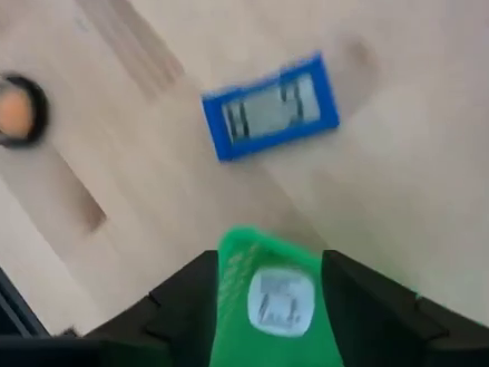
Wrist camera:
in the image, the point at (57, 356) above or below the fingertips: Below
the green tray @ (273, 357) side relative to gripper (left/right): Right
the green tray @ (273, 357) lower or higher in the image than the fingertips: Lower
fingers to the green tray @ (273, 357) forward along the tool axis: 0.065m
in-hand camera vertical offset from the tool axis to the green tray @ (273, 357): Down by 0.098m
